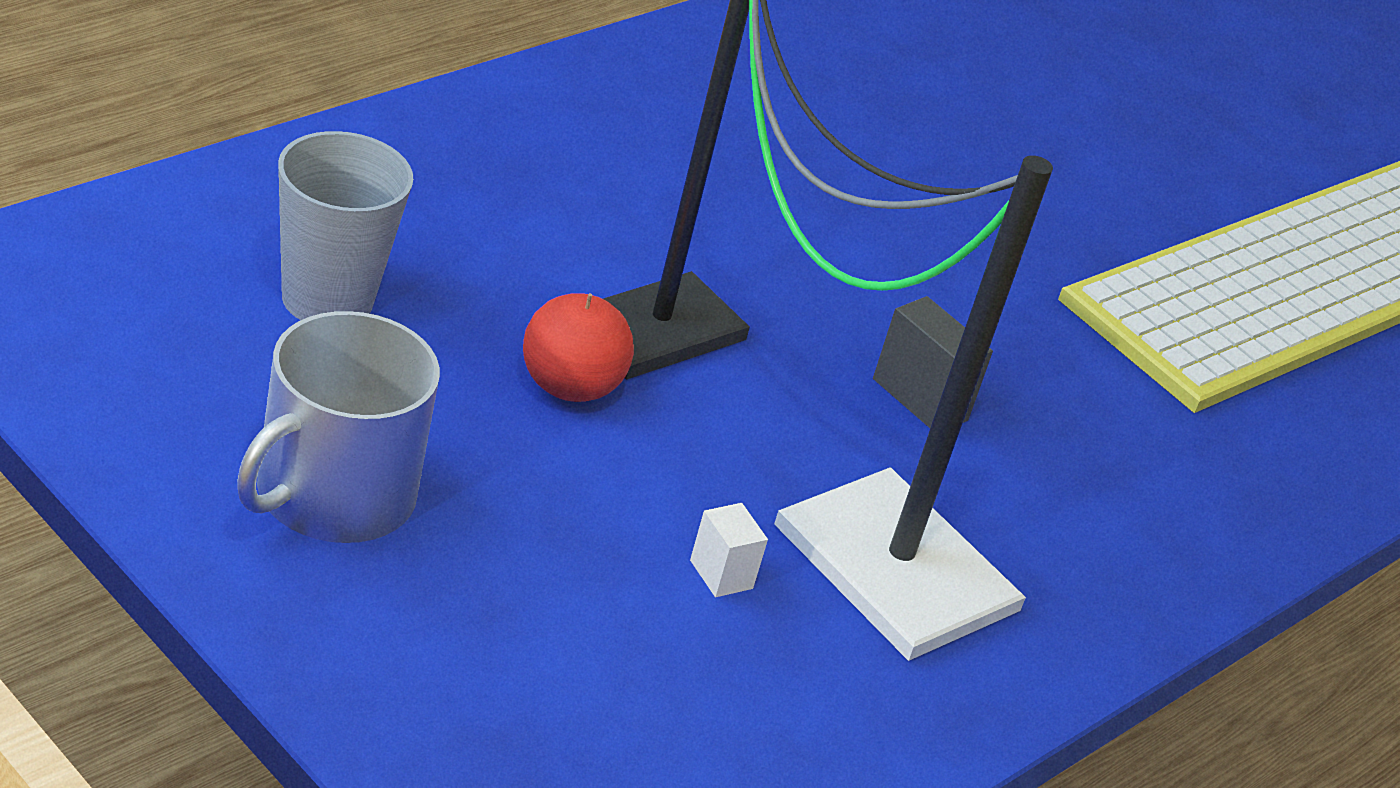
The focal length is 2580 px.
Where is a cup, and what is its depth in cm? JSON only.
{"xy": [337, 238], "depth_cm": 152.8}
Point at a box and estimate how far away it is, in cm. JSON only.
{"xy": [921, 357], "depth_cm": 161.4}
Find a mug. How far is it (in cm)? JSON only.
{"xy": [340, 452], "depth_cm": 139.9}
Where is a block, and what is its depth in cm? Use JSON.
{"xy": [728, 549], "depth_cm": 144.8}
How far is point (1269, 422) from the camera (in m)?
1.71
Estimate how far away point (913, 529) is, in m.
1.49
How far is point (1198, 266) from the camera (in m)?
1.80
